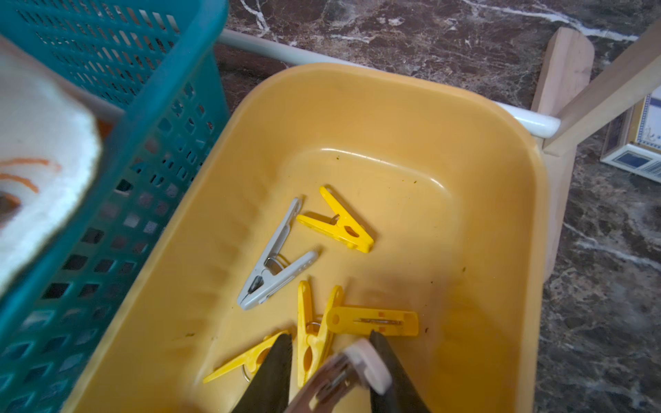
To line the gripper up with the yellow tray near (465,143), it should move 81 mm to the right and 60 mm up.
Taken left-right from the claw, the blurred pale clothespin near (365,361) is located 12 mm to the right.
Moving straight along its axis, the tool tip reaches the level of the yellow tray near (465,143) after 79 mm.
